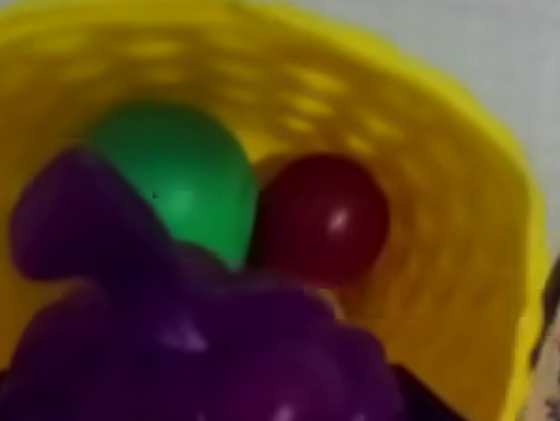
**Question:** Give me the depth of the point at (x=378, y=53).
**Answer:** 212 mm.

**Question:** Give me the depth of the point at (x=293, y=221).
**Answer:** 258 mm.

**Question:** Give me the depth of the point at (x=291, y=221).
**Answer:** 258 mm.

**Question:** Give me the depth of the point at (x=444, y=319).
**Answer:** 232 mm.

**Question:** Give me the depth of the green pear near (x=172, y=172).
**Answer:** 226 mm.

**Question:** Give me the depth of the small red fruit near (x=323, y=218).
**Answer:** 257 mm.

